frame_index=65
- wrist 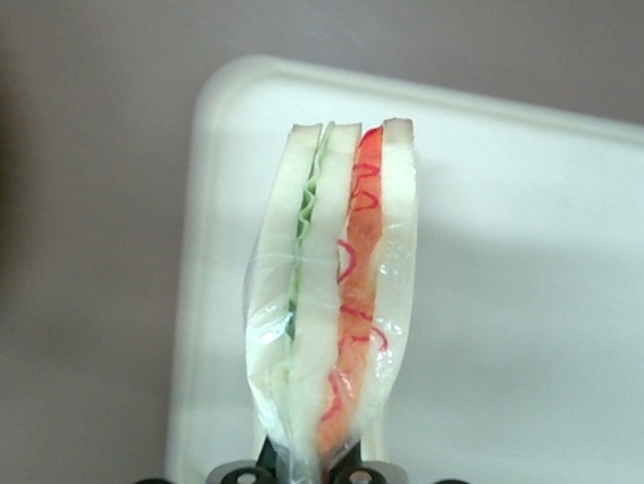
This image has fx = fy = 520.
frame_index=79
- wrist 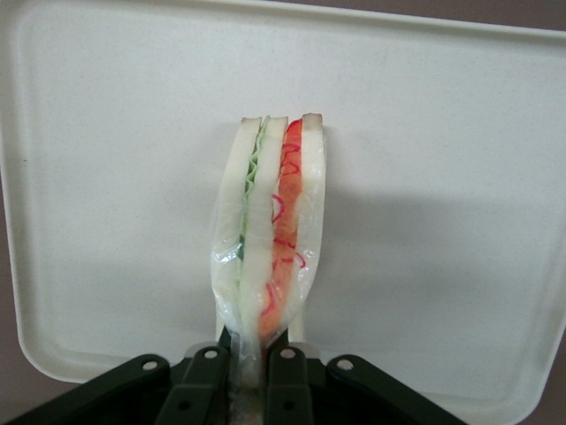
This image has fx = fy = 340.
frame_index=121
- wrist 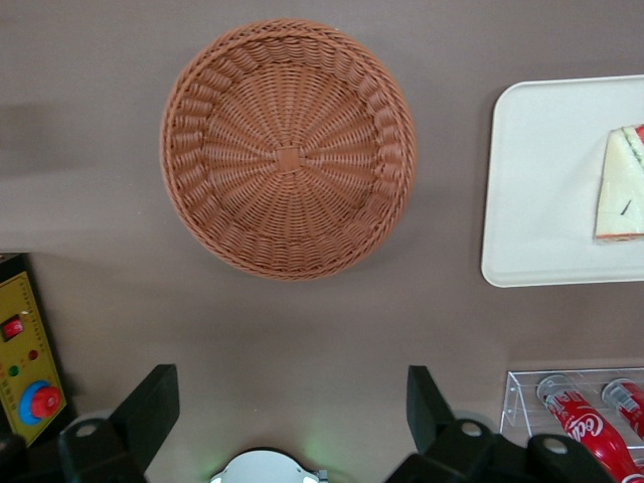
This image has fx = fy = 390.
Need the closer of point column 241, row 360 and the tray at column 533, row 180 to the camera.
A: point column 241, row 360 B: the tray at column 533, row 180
B: the tray at column 533, row 180
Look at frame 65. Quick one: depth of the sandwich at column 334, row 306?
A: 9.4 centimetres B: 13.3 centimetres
B: 13.3 centimetres
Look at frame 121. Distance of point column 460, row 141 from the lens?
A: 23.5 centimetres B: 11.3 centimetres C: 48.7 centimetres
C: 48.7 centimetres
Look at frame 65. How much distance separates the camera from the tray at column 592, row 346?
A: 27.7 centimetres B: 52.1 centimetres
A: 27.7 centimetres
